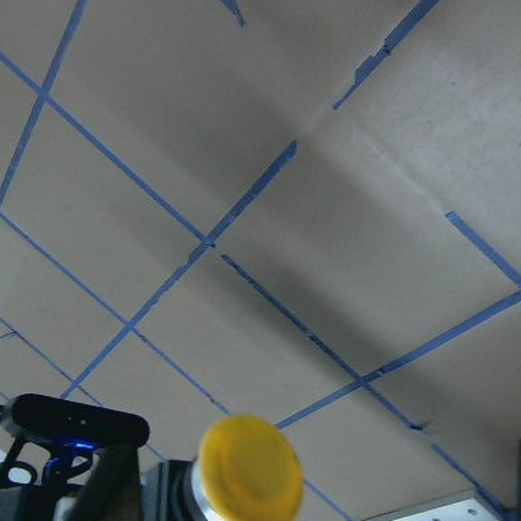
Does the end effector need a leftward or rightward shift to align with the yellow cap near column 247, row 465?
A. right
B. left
B.
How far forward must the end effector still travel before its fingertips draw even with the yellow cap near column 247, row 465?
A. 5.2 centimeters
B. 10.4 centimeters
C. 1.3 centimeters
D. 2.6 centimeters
B.
